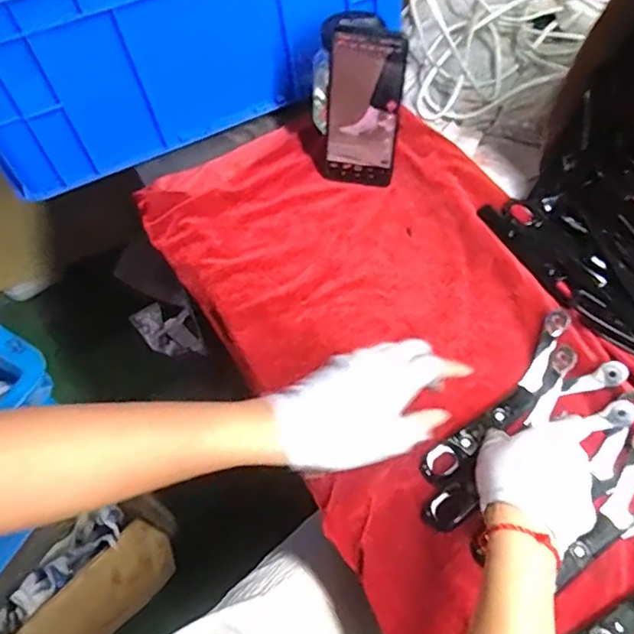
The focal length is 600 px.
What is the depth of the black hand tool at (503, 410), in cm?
54.1
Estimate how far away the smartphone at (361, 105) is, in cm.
63.4
